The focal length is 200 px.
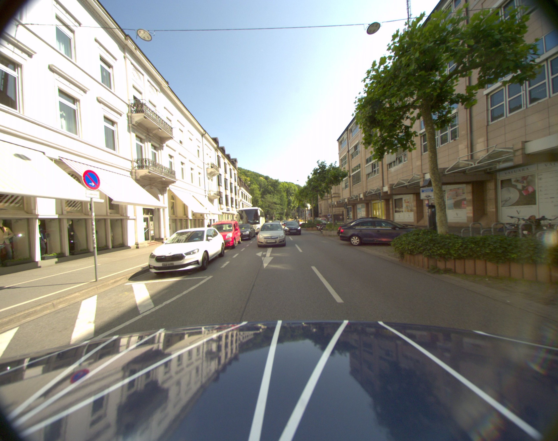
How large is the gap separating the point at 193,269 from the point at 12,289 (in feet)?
17.2

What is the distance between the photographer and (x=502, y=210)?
11.8 meters

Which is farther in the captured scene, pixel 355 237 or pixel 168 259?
pixel 355 237

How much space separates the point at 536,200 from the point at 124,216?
939 inches

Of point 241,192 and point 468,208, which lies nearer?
point 468,208

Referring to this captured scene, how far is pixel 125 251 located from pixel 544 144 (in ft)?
70.1

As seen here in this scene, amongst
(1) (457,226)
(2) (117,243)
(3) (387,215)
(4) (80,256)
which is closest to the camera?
(4) (80,256)

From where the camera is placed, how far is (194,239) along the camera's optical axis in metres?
9.14

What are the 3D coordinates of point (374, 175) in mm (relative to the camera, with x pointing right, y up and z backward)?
(12589, 6328, -26226)

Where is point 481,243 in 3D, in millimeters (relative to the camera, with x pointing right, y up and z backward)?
(5233, -550, -5091)

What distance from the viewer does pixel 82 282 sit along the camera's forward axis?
6.26 meters

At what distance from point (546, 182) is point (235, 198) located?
4476 cm

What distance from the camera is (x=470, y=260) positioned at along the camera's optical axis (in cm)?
487

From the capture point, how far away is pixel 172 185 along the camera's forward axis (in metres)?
18.9

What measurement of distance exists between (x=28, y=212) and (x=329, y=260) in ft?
41.4

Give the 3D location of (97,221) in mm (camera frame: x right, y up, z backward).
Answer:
(-10553, 49, -11341)

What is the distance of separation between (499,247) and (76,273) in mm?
13610

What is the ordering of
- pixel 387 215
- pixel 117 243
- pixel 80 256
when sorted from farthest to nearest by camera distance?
pixel 387 215
pixel 117 243
pixel 80 256

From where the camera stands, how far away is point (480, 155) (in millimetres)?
12244

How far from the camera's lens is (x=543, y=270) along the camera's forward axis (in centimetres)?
413

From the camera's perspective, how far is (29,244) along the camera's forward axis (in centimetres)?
813

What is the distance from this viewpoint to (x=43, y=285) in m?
6.13
